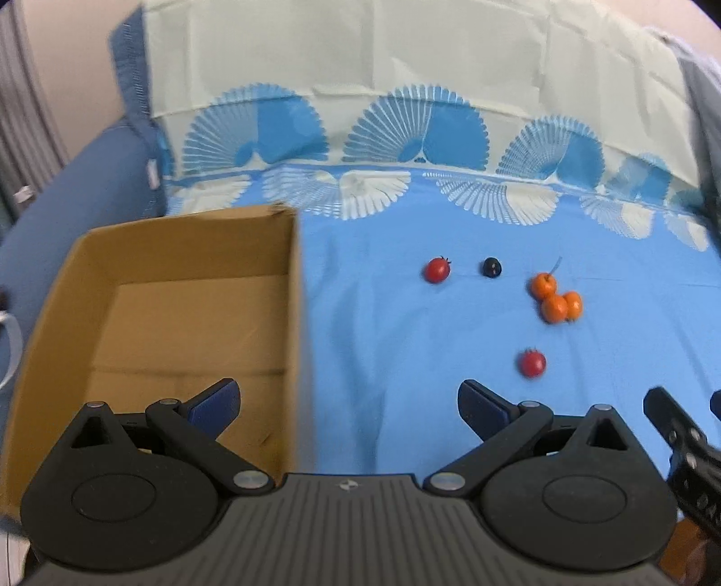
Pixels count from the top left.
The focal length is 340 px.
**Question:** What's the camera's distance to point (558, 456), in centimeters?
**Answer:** about 6.0 centimeters

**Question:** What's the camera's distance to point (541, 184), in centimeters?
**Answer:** about 56.1 centimeters

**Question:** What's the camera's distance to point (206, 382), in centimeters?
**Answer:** about 31.5 centimeters

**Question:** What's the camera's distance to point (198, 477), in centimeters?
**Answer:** about 5.7 centimeters

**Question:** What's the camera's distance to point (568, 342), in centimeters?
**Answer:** about 36.6 centimeters

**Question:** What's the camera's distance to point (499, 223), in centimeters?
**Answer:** about 49.4 centimeters

